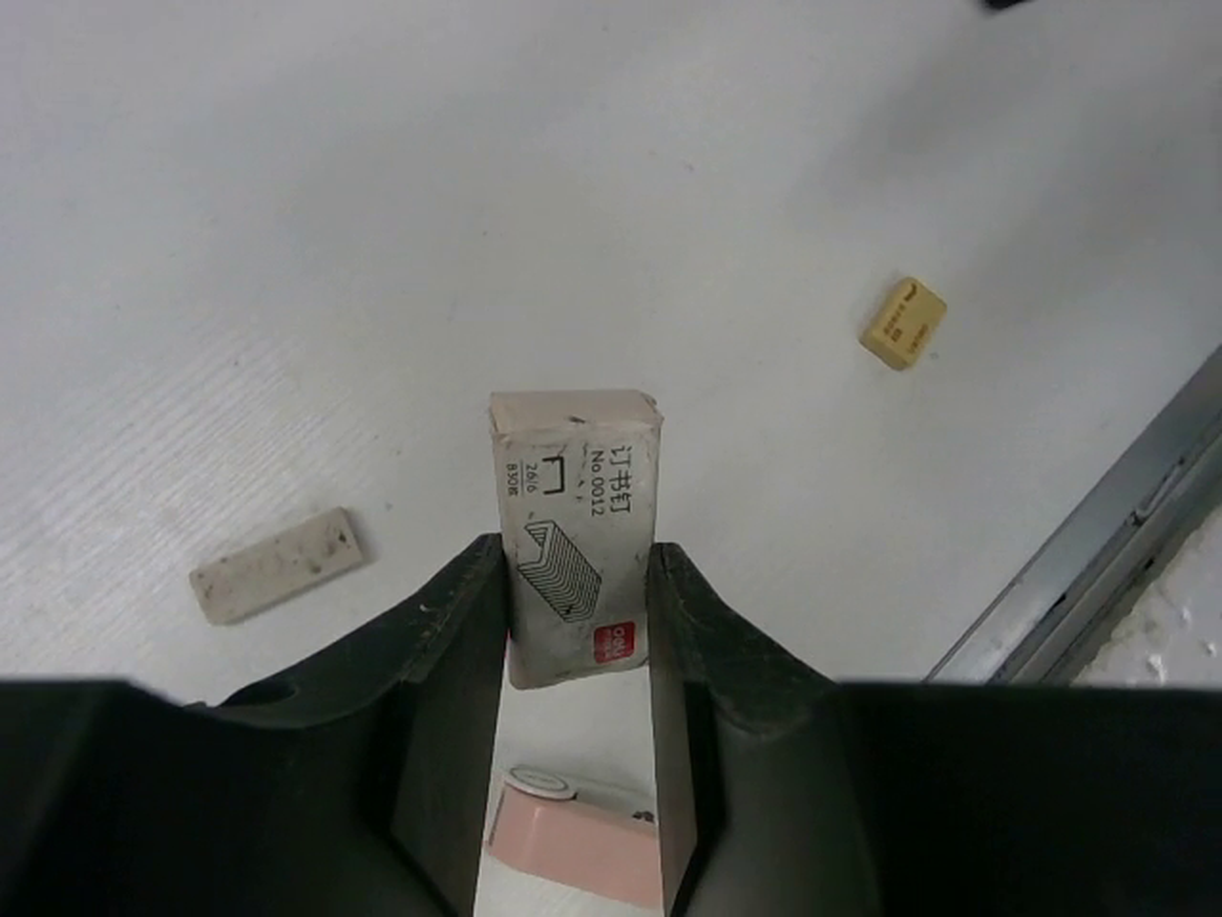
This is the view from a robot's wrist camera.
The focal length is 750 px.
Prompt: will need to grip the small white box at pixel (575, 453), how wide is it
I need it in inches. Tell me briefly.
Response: That'd be about 1.0 inches.

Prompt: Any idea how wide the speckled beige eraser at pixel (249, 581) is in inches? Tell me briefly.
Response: Just about 0.8 inches.

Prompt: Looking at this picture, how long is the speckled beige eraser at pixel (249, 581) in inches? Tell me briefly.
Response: Best guess, 2.1 inches.

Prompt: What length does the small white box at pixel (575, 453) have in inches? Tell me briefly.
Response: I'd guess 2.1 inches.

